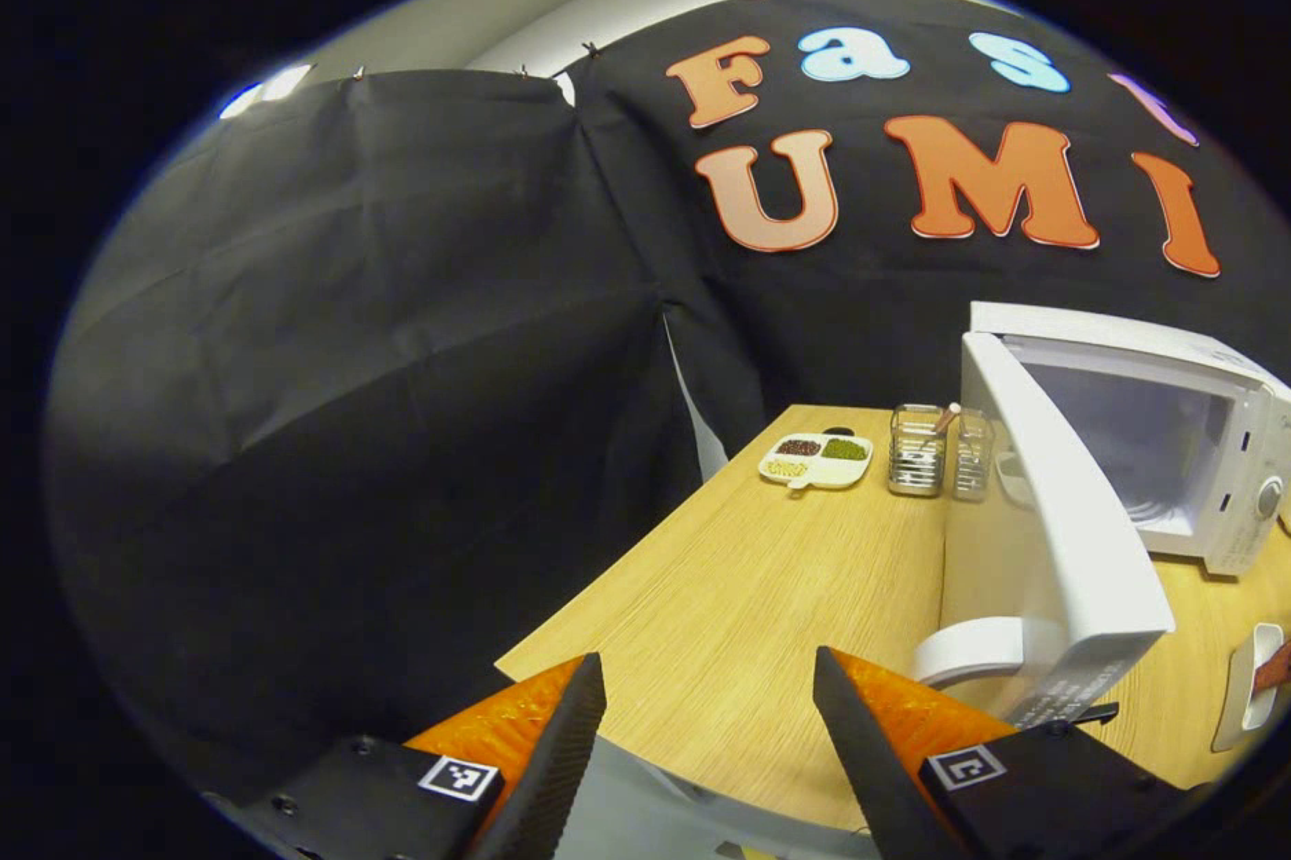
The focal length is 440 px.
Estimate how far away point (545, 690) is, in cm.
10.9
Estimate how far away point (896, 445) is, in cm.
53.9
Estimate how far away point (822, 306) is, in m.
0.823
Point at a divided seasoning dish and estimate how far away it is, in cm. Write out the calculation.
Position in the image: (818, 460)
Edges: (761, 461), (870, 461)
Apparent span = 870 - 761 = 109 px
Real span ~ 16.0 cm
Depth = focal length * real span / apparent span = 440 * 16.0 / 109 = 64.6 cm
